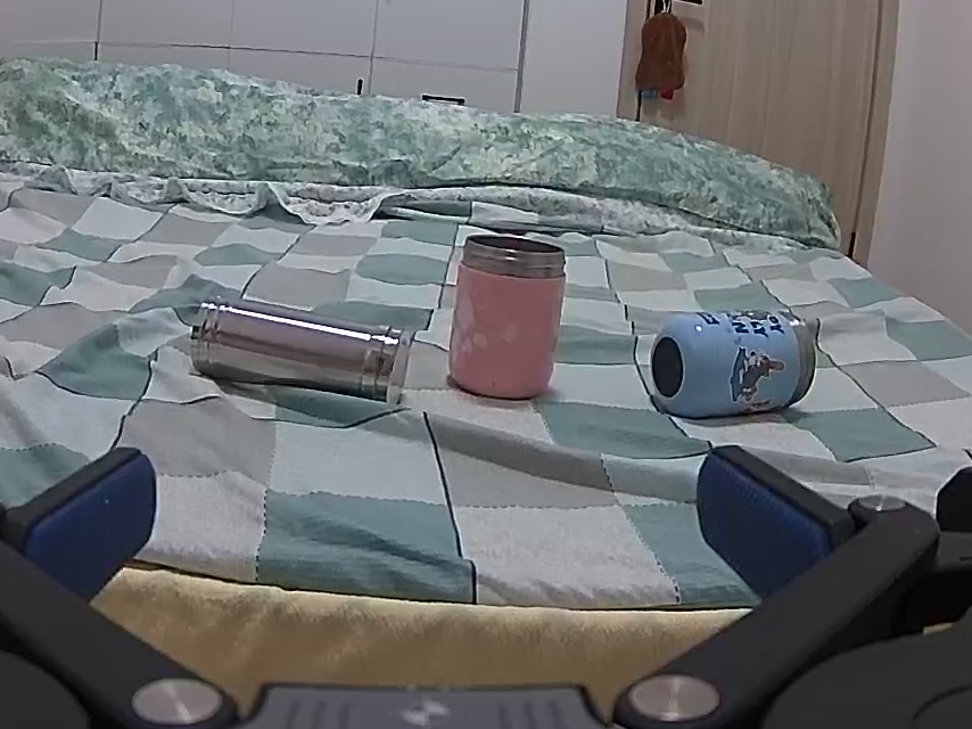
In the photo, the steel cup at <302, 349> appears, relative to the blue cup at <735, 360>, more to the left.
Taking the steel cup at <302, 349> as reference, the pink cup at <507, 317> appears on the right side in the photo.
